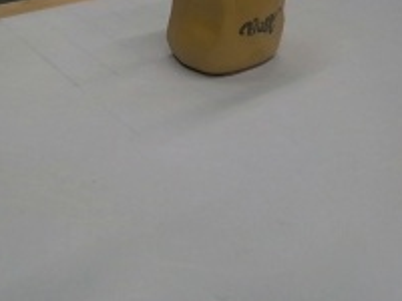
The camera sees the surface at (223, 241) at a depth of 18.6 cm.
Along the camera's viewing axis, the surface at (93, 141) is 24.0 cm out.
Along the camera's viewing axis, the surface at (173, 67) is 31.5 cm out.
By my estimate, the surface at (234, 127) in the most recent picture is 25.6 cm from the camera.
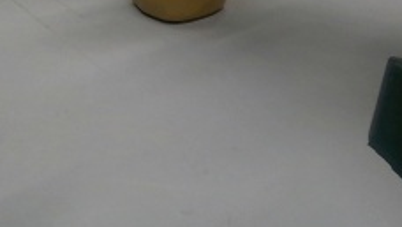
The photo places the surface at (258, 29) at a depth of 31.2 cm.
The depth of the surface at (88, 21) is 28.5 cm.
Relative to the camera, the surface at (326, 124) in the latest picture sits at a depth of 22.7 cm.
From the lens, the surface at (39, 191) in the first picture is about 20.6 cm away.
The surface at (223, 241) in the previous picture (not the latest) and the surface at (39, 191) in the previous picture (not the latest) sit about 9.1 cm from each other.
